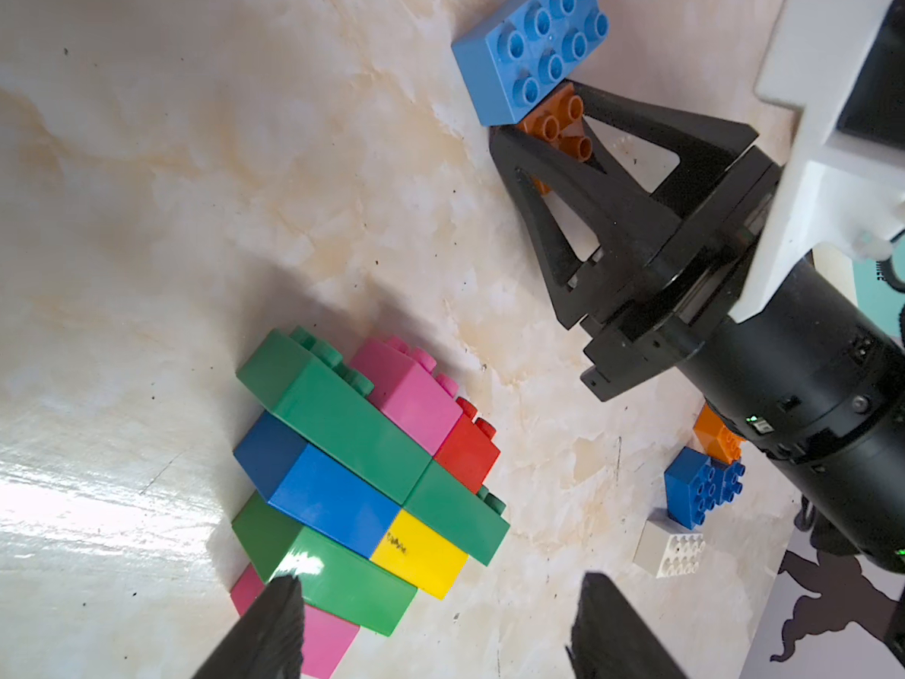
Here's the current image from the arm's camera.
What is the two-direction offset between the gripper axis and the blue brick seen at [531, 40]? (Unit: inches) Roughly is fine. Answer: 1 inch to the right, then 3 inches up
The blue brick seen at [531, 40]: how far in front of the fingers, along the direction the hand points? (Unit: inches) Roughly is fine. Answer: About 6 inches
How far is the pink brick seen at [410, 396] beyond where the jaws currently end, along the gripper axis? (Unit: inches) Roughly is fine. Answer: About 3 inches
